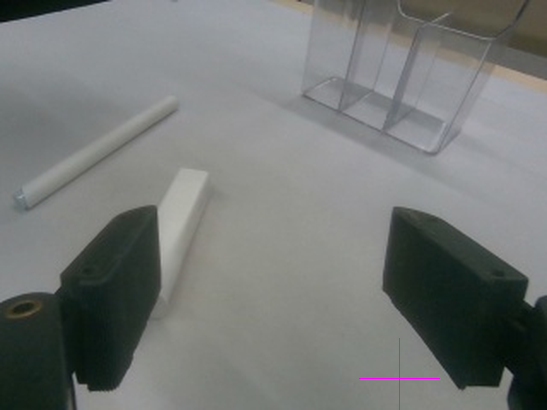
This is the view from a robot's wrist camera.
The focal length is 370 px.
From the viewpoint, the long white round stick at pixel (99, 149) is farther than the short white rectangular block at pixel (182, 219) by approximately 54 mm.
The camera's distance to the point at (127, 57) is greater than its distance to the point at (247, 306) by 184 mm.
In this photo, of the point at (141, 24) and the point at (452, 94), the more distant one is the point at (141, 24).
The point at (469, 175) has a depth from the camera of 277 mm.
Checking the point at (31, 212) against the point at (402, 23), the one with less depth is the point at (31, 212).
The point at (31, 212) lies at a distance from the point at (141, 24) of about 311 mm.
